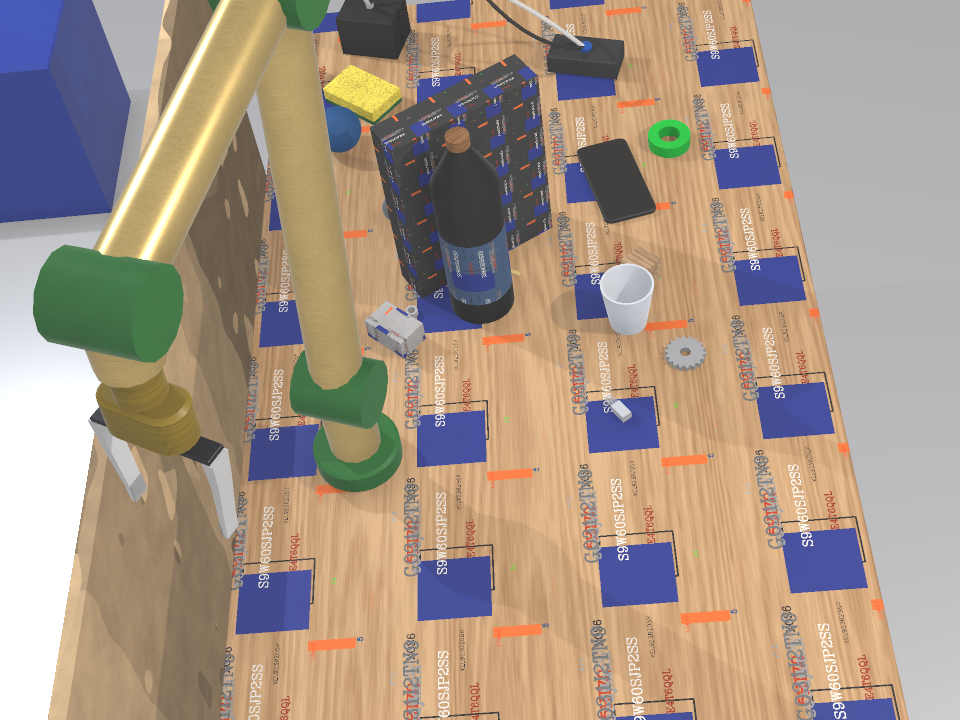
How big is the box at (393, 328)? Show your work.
True span ~ 7.7 cm
Opposite edges: (371, 314), (418, 344)
Span in pixels = sqrt((418 - 371)**2 + (344 - 314)**2) = 56 px
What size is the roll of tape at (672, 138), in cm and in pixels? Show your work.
True span ~ 6.0 cm
Opposite edges: (648, 138), (689, 138)
Span in pixels = 689 - 648 = 41 px
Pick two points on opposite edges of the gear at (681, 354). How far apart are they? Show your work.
True span ~ 5.2 cm
Opposite edges: (665, 354), (705, 354)
Span in pixels = 705 - 665 = 40 px
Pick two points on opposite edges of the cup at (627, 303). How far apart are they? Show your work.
True span ~ 9.3 cm
Opposite edges: (627, 264), (627, 334)
Span in pixels = 334 - 264 = 70 px
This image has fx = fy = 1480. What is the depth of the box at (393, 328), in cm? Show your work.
Depth = focal length * true span / span in pixels = 1480 * 7.7 / 56 = 203.5 cm
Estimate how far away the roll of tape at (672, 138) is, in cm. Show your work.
Depth = focal length * true span / span in pixels = 1480 * 6.0 / 41 = 216.6 cm
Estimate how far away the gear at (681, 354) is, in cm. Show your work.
Depth = focal length * true span / span in pixels = 1480 * 5.2 / 40 = 192.4 cm
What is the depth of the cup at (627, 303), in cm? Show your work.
Depth = focal length * true span / span in pixels = 1480 * 9.3 / 70 = 196.6 cm
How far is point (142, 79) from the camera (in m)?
3.393
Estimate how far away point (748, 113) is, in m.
2.225
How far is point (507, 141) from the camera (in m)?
1.950
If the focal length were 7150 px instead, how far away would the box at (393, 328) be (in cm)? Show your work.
Depth = focal length * true span / span in pixels = 7150 * 7.7 / 56 = 983.1 cm
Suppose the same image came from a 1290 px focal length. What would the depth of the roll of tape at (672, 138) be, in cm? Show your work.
Depth = focal length * true span / span in pixels = 1290 * 6.0 / 41 = 188.8 cm
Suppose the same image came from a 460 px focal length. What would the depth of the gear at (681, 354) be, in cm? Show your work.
Depth = focal length * true span / span in pixels = 460 * 5.2 / 40 = 59.8 cm
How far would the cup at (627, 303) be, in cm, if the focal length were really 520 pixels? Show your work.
Depth = focal length * true span / span in pixels = 520 * 9.3 / 70 = 69.1 cm
